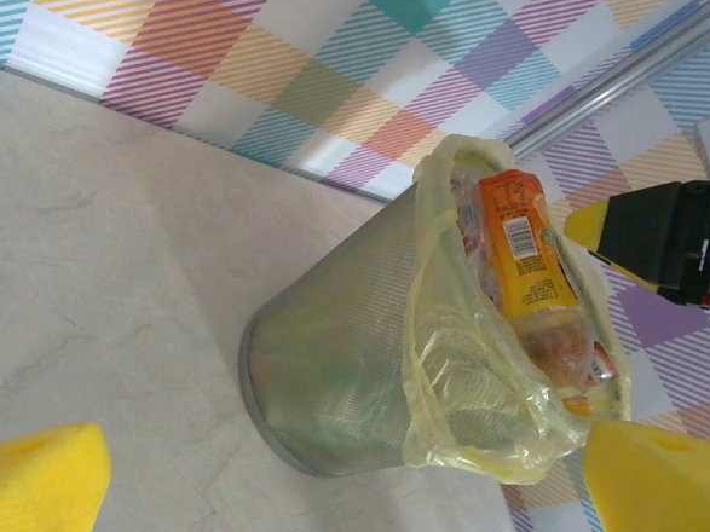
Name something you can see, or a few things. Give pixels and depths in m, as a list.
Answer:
- thin yellow-green bag (427, 376): 0.322 m

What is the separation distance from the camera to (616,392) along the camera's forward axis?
1.322ft

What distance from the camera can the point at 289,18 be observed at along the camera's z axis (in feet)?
1.62

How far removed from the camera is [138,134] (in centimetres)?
52.5

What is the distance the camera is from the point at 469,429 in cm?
33.8

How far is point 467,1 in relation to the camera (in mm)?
541

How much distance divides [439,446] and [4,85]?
0.50 m

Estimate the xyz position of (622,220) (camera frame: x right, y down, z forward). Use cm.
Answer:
(16.3, -2.8, 29.3)

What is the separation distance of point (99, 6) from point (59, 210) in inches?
7.53

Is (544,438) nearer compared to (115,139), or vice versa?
(544,438)

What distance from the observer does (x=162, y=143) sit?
0.55m

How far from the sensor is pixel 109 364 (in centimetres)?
38.9

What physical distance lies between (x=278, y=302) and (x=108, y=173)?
0.22m

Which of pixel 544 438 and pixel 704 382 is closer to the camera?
pixel 544 438

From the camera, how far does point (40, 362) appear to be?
13.90 inches

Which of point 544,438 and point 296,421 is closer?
point 544,438

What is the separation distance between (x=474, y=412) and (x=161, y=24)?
454 mm

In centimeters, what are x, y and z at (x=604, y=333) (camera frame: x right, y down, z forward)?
(23.8, 6.4, 45.7)
